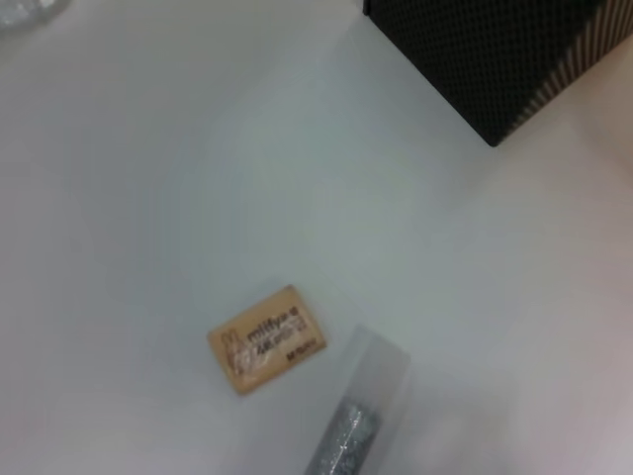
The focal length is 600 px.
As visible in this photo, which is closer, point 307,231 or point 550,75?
point 550,75

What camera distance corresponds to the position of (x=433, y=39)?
0.625 ft

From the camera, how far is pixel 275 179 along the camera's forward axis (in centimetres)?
20.7

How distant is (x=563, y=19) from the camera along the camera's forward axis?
138 mm

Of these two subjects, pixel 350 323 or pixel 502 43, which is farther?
pixel 350 323

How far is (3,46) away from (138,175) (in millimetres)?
71

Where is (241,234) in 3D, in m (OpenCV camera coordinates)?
(-0.028, -0.002, 0.202)

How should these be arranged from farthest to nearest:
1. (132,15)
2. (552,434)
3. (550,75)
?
(132,15) > (552,434) > (550,75)

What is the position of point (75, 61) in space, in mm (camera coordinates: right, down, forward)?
(-88, -63, 216)

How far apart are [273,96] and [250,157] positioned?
0.95 inches

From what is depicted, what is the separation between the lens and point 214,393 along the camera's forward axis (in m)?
0.191

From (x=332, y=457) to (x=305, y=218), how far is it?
77 millimetres

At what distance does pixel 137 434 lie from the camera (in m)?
0.188

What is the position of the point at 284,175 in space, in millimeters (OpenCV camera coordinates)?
(-13, -22, 207)

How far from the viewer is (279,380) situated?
19.1cm

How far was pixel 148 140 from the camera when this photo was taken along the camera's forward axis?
210 mm

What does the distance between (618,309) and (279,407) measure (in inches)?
4.49

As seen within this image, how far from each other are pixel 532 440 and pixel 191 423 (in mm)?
106

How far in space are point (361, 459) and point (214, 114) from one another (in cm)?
12.5

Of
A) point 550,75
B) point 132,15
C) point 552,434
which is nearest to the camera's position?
point 550,75

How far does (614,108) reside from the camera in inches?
8.35

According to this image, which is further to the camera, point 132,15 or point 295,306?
point 132,15

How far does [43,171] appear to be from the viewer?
207 millimetres
